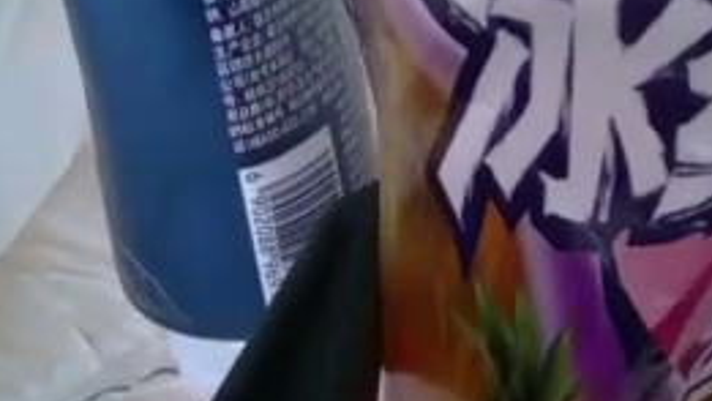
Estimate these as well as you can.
What's the range from the camera to the bottle at (653, 170)?
67 millimeters
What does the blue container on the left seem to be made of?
It seems to be made of plastic.
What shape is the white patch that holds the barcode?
The white patch behind the barcode is rectangular.
I want to know how far point (42, 107) is from the camera.
227 millimeters
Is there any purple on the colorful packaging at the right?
Yes, there are purple areas on the packaging.
Tell me the distance between the bottle at (653, 170) and point (42, 107).
187 millimeters
Point (178, 219) and point (287, 64): distance?
33 millimeters
